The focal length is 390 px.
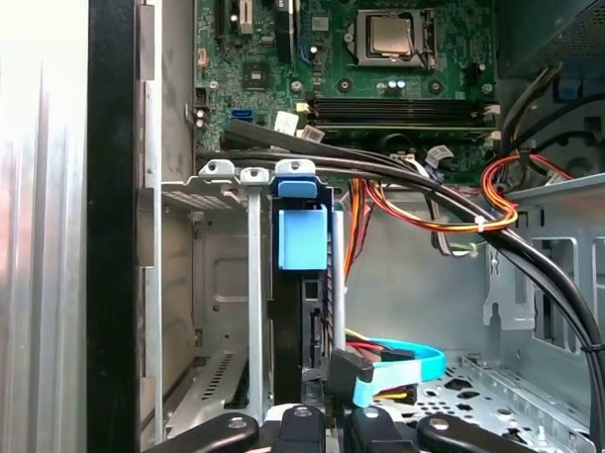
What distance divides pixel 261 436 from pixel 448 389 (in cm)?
21.5

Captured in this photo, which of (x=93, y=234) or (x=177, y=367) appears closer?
(x=93, y=234)

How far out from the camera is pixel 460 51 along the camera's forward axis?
1.055 ft

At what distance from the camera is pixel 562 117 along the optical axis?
1.080 feet

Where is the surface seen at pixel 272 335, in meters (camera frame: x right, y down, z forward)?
(-0.013, 0.049, 0.173)

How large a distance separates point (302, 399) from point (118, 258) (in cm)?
9.8

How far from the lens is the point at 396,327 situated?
0.327m

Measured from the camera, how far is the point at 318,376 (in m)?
0.171

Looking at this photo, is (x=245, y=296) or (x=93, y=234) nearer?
(x=93, y=234)

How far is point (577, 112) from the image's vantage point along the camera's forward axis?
33.0cm

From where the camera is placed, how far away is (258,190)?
173mm

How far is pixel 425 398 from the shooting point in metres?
0.258

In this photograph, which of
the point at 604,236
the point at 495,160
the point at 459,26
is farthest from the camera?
the point at 459,26

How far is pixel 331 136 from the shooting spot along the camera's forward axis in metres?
0.297

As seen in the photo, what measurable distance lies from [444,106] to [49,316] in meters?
0.364

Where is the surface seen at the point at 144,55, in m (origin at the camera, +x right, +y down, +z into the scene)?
(-0.064, -0.069, 0.159)

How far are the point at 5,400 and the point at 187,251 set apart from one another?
19.6 cm

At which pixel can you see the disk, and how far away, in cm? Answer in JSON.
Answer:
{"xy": [301, 237], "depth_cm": 17.0}
